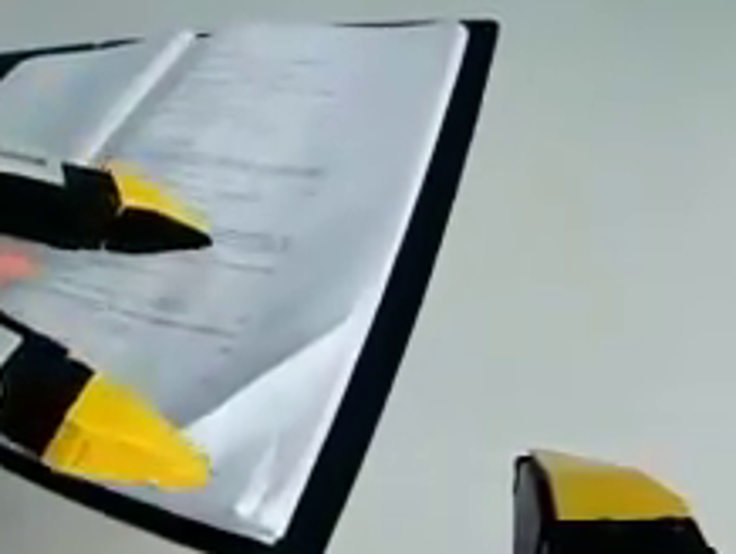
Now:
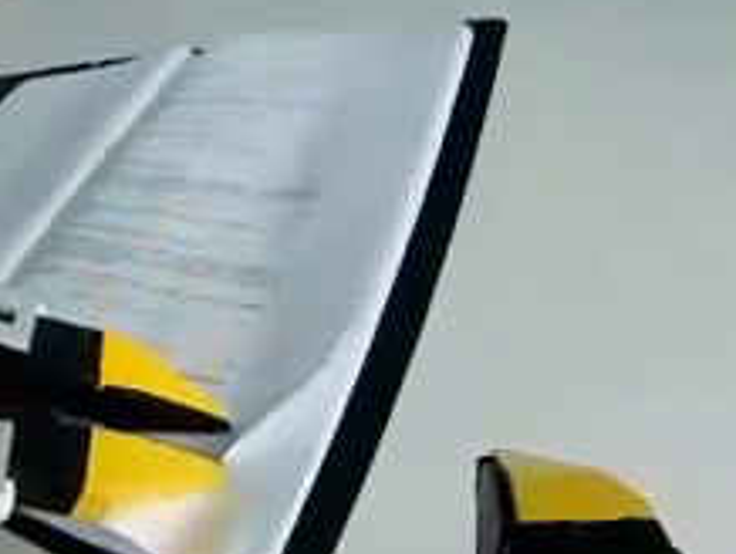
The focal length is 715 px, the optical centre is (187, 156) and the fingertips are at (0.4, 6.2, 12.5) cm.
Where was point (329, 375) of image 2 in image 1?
[339, 334]
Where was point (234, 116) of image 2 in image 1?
[241, 98]
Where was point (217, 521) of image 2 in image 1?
[237, 462]
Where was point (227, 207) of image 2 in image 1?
[236, 181]
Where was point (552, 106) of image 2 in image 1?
[543, 105]
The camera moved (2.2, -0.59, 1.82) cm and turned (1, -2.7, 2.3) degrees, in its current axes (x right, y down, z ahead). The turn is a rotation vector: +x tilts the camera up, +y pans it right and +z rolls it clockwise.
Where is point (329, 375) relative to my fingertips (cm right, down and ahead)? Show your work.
In image 1: (339, 334)
Lens distortion: small
Corrected for the turn = (339, 334) rotated by (-1, 2.7, -2.3) degrees = (383, 342)
Parallax in x = 383 - 329 = 54 px
Pixels from centre = 383 - 187 = 196 px
Depth = (focal length * move right - pixels from centre * move ahead) / parallax = (715 * 2.2 - 196 * 1.82) / 54 = (1573 - 356.72) / 54 = 1216.28 / 54 = 22.5 cm
Right of the camera ≈ 4.7 cm
Down from the camera ≈ 7.2 cm
Offset = (right, down, depth) - fingertips = (4.7, 7.2, 22.5) - (0.4, 6.2, 12.5) = (4.3, 1.0, 10.0) cm
Between the fingers? no
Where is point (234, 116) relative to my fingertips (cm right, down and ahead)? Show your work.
In image 1: (241, 98)
Lens distortion: small
Corrected for the turn = (241, 98) rotated by (-1, 2.7, -2.3) degrees = (273, 108)
Parallax in x = 273 - 234 = 39 px
Pixels from centre = 273 - 187 = 86 px
Depth = (focal length * move right - pixels from centre * move ahead) / parallax = (715 * 2.2 - 86 * 1.82) / 39 = (1573 - 156.52) / 39 = 1416.48 / 39 = 36.3 cm
Right of the camera = (x - centre x) * depth / focal length = (234 - 187) * 36.3 / 715 = 2.4 cm
Down from the camera = (y - centre y) * depth / focal length = (116 - 156) * 36.3 / 715 = -2.0 cm
Offset = (right, down, depth) - fingertips = (2.4, -2.0, 36.3) - (0.4, 6.2, 12.5) = (2.0, -8.2, 23.8) cm
Between the fingers? no
